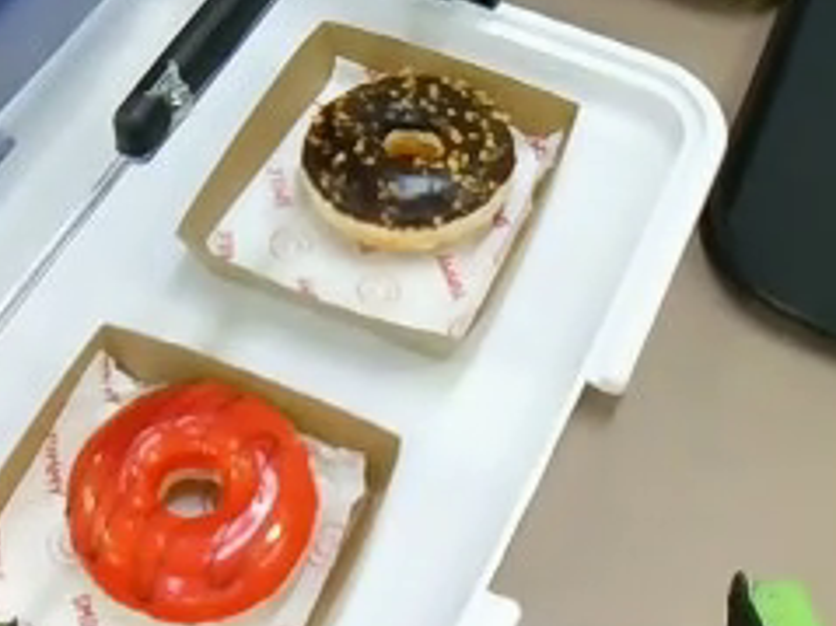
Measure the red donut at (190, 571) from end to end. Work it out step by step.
Actual span: about 8.8 cm
Edges: (70, 535), (308, 476)
Span in the image = sqrt((308 - 70)^2 + (535 - 476)^2) = 245 px
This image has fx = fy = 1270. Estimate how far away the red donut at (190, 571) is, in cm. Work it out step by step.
Depth = focal length * actual span / span in the image = 1270 * 8.8 / 245 = 45.6 cm
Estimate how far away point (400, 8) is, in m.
0.616
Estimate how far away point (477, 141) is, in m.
0.544
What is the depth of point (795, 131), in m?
0.586
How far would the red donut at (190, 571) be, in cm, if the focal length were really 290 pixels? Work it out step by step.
Depth = focal length * actual span / span in the image = 290 * 8.8 / 245 = 10.4 cm
